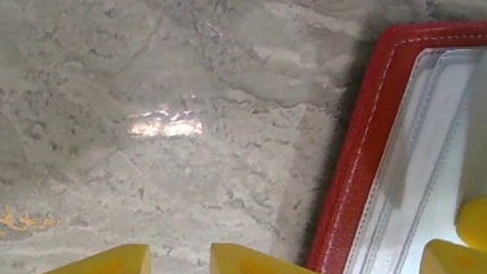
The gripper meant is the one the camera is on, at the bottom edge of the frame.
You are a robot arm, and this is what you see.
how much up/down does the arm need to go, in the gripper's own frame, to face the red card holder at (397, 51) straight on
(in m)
up by 0.026 meters
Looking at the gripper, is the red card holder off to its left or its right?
right
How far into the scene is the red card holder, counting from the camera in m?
0.120 meters
